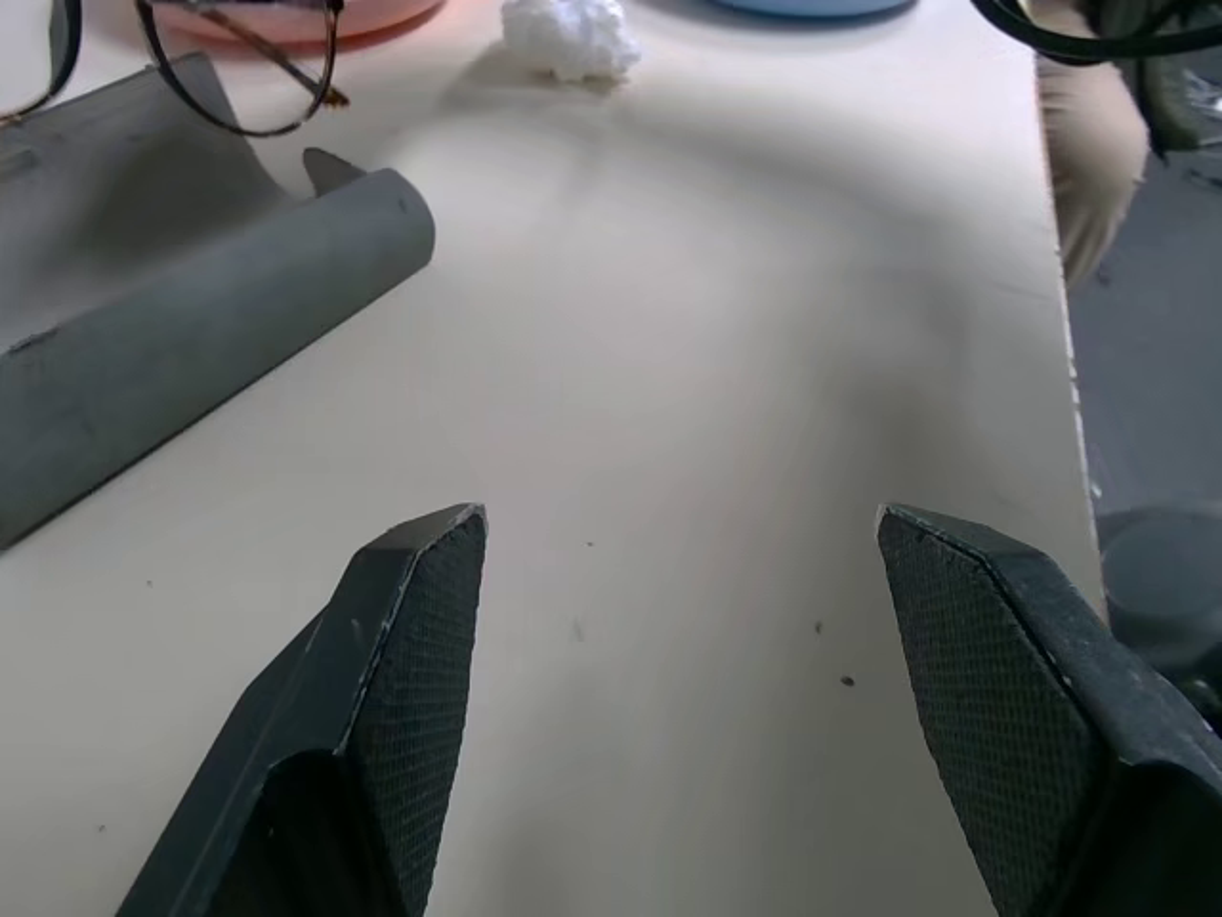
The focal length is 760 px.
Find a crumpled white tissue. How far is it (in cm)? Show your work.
Pixel: (569, 35)
Endpoints: (505, 42), (632, 42)
Apparent span = 632 − 505 = 127 px
True span ≈ 6.0 cm
Depth = focal length × true span ÷ apparent span = 760 × 6.0 ÷ 127 = 35.9 cm
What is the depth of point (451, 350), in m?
0.231
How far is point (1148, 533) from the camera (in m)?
0.352
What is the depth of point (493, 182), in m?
0.294
